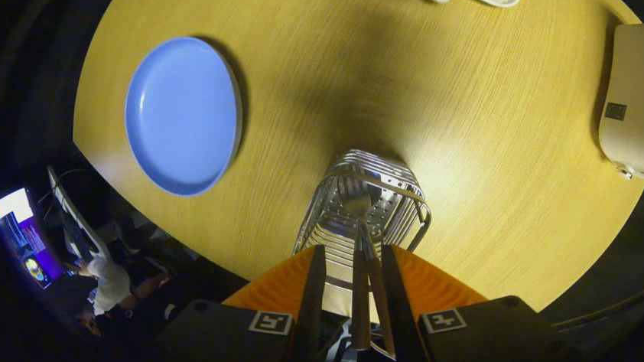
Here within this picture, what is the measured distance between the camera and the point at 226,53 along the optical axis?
24.0 cm

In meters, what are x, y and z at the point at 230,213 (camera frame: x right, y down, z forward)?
(-0.121, 0.051, 0.314)

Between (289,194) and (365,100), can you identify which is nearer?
(365,100)

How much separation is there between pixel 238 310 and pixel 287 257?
0.829 ft

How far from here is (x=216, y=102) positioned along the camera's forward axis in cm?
25.3

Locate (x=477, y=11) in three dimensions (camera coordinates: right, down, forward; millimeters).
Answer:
(149, -190, 155)

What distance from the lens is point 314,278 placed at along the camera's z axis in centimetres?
10.7

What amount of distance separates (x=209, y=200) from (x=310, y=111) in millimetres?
197

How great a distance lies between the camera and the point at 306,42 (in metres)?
0.21

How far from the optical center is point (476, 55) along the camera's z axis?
17.5 cm

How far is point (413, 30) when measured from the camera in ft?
0.60

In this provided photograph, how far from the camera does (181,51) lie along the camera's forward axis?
0.776 ft

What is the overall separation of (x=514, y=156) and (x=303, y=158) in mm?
220

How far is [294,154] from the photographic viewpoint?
0.26m

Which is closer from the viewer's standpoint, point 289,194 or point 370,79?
point 370,79

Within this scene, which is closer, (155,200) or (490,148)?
(490,148)

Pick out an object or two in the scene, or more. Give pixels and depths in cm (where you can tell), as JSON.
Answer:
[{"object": "blue plate", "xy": [185, 113], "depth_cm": 27.2}, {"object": "wire cutlery holder", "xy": [360, 206]}, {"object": "person", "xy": [107, 282]}]

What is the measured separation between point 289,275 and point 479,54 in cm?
25.4
